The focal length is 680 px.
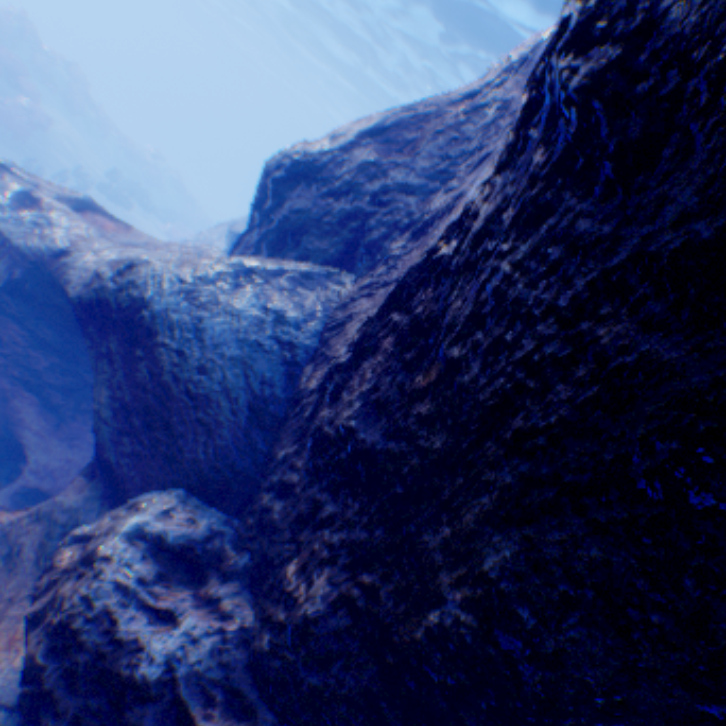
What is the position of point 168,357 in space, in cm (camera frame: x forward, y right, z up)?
(464, -123, 4)

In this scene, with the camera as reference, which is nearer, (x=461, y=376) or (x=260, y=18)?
(x=461, y=376)

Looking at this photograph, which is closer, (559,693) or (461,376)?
(559,693)

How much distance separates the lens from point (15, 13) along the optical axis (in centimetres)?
3048

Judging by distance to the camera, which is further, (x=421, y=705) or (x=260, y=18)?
(x=260, y=18)

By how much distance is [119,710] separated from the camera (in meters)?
3.17

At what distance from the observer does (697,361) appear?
1556 mm

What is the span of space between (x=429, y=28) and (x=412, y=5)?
1.12 meters

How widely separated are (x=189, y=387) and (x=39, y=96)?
2656 centimetres

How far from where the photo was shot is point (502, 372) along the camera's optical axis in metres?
2.20

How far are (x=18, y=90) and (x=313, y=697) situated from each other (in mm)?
28379

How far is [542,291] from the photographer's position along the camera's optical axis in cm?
210

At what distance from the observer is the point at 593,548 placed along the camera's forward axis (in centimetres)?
184

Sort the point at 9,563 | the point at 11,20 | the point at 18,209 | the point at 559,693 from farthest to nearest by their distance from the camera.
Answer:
the point at 11,20 → the point at 18,209 → the point at 9,563 → the point at 559,693

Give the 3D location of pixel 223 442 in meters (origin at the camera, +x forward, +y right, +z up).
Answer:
(4.41, -0.84, -0.50)

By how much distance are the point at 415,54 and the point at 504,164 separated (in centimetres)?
2979

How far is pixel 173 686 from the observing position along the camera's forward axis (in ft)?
10.3

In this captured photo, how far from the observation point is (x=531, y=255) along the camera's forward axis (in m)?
2.18

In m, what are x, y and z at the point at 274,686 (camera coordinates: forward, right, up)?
(3.13, -0.37, -1.45)

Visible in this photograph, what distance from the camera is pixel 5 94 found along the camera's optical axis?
25074 mm

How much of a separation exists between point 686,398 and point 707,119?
26.0 inches

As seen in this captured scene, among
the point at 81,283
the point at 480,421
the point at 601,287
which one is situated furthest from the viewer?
the point at 81,283

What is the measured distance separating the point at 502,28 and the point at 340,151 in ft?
57.9
